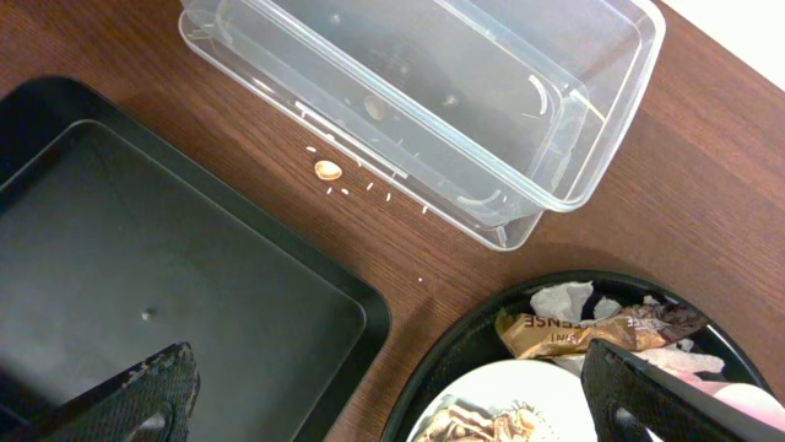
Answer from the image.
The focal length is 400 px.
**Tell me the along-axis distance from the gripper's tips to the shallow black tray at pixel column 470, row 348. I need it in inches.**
6.2 inches.

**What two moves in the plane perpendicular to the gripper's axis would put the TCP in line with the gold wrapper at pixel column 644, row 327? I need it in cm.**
Right by 18.1 centimetres, down by 12.2 centimetres.

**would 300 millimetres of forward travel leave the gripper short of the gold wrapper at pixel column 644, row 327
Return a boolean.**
False

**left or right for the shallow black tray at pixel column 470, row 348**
Right.

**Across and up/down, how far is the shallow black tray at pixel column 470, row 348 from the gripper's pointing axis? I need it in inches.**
Right by 2.3 inches, down by 5.7 inches.

